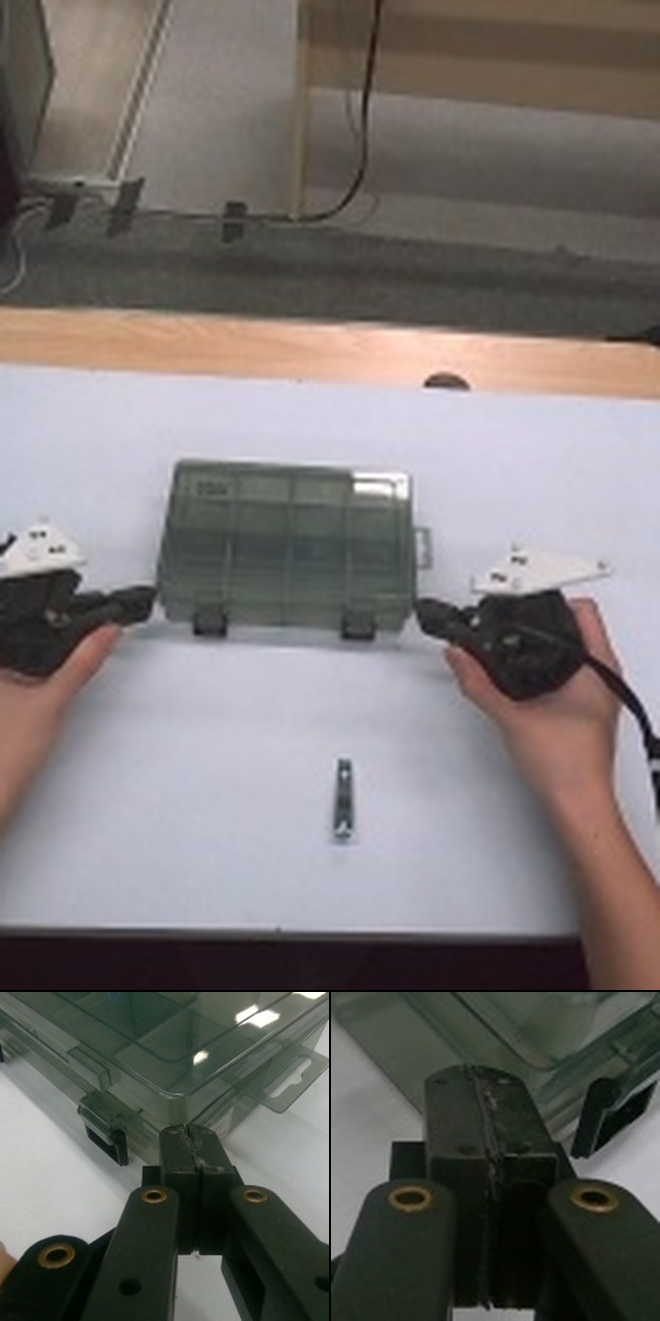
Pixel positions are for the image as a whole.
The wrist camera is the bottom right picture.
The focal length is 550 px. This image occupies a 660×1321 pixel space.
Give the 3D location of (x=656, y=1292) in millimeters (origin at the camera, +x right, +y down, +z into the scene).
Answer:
(15, 13, 56)

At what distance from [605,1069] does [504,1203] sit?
0.201 feet

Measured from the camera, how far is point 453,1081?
0.295 feet

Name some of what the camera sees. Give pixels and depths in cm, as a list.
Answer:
- dark latch [613,1114]: 13.9 cm

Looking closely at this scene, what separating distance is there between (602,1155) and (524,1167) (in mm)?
84

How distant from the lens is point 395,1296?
2.05 inches

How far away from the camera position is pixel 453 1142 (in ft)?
0.236

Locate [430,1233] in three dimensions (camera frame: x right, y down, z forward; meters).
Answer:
(-0.007, 0.008, 0.060)

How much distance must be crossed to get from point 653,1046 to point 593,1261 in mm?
82

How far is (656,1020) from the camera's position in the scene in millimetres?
129

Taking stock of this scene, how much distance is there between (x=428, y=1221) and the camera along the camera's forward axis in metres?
0.062

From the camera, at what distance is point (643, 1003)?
12.0 cm

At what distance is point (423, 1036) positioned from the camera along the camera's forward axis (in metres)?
0.118

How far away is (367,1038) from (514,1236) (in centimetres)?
8.2

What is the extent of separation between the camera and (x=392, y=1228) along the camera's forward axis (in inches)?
2.39
